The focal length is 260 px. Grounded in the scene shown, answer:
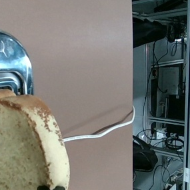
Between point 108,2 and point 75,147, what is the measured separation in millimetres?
373

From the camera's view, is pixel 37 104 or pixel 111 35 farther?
pixel 111 35

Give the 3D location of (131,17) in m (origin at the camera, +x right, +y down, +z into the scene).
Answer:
(0.102, -0.224, 0.765)

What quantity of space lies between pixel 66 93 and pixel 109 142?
8.82 inches

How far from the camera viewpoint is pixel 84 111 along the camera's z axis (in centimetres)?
62.2

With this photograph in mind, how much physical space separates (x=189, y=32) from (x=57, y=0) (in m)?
0.914

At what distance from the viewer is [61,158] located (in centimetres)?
15.4

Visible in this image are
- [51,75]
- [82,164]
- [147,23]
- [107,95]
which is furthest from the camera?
[147,23]

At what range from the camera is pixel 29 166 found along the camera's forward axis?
15.4 centimetres

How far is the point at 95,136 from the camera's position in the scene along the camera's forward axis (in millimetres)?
647

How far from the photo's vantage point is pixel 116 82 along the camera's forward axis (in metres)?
0.722

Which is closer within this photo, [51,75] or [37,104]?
[37,104]

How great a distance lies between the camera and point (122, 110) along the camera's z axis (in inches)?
29.79

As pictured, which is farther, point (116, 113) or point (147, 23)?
point (147, 23)

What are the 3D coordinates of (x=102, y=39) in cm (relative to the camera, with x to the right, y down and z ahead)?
(1.7, -13.9, 66.1)

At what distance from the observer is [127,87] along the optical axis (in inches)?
30.38

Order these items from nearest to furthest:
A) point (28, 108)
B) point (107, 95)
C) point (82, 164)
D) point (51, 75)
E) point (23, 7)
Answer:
point (28, 108)
point (23, 7)
point (51, 75)
point (82, 164)
point (107, 95)

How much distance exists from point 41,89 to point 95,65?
18.1cm

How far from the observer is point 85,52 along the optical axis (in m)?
0.614

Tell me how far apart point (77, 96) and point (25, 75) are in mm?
339

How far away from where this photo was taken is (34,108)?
15.6 cm

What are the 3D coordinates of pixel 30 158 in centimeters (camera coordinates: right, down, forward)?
(-4.0, 3.9, 15.3)

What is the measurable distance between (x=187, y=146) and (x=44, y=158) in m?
1.350
